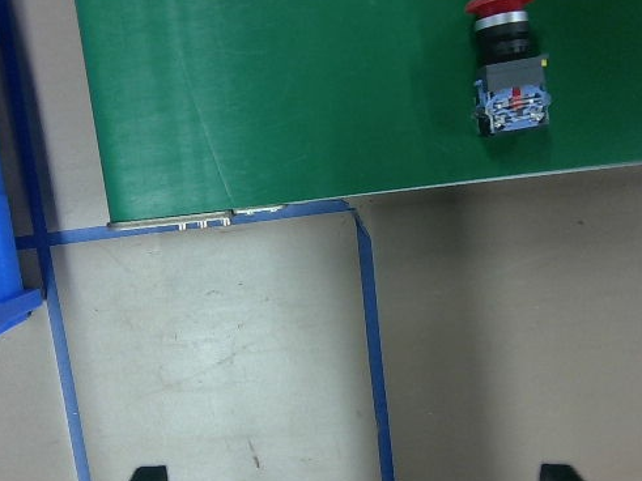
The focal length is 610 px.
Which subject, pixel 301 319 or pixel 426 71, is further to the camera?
pixel 301 319

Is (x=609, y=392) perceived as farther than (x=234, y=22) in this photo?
Yes

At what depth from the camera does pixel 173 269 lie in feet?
1.491

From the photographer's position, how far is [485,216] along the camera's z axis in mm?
452

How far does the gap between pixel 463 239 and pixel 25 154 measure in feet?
1.078

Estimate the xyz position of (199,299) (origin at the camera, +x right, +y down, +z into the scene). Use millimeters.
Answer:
(-92, 45, 457)

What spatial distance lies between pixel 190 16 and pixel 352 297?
224 millimetres

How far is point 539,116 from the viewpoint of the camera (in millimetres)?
354

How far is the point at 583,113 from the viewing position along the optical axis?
0.375 metres

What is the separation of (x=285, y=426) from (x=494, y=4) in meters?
0.330

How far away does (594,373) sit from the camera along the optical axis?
0.467m

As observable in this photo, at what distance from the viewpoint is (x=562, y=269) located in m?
0.457

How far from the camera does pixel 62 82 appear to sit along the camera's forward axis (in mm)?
437

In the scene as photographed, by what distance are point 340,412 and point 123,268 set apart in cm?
20.0

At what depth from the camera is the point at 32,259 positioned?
1.483 feet

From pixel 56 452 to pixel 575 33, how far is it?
0.476 m

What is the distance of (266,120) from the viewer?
1.226 feet

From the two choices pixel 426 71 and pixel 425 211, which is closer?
pixel 426 71

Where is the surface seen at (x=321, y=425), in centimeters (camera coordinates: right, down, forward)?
(0.0, 14.5, 47.0)

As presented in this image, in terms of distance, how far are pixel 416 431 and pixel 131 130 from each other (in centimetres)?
30.6

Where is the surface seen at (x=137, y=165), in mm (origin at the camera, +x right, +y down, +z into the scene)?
(-113, -46, 376)
